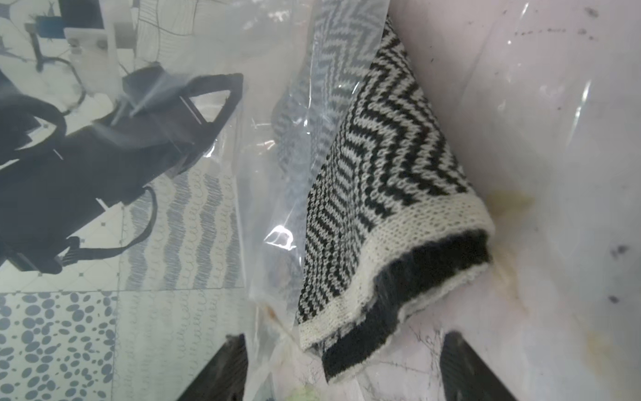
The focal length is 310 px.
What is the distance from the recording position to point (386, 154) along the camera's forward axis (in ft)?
0.442

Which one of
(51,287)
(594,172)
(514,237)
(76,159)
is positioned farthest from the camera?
(51,287)

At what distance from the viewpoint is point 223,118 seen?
0.281 metres

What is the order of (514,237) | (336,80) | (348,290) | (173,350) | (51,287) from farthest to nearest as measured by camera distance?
(173,350)
(51,287)
(336,80)
(348,290)
(514,237)

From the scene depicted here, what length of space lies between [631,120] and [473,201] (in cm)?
5.0

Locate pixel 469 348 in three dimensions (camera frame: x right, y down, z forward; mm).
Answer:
(40, 37, 84)

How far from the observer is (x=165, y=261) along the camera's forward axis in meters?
0.615

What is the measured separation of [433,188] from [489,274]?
1.88 inches

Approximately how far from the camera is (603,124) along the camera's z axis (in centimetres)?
9.2

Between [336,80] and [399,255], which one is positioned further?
[336,80]

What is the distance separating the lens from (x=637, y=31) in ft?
0.273

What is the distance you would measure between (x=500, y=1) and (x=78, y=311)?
0.740 m

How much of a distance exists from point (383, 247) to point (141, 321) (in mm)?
660

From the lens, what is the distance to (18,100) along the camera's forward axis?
0.681 ft

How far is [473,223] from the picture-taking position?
107mm

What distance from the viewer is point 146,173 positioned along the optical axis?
0.805ft

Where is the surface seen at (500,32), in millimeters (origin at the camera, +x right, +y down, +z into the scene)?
(81, -71, 130)

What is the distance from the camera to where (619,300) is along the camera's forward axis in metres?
0.088

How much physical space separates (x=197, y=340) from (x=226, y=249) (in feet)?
0.620

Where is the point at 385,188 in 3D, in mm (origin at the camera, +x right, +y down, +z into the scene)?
(27, -5, 126)

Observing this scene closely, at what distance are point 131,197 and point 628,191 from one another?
11.15 inches

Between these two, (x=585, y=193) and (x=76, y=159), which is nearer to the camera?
(x=585, y=193)
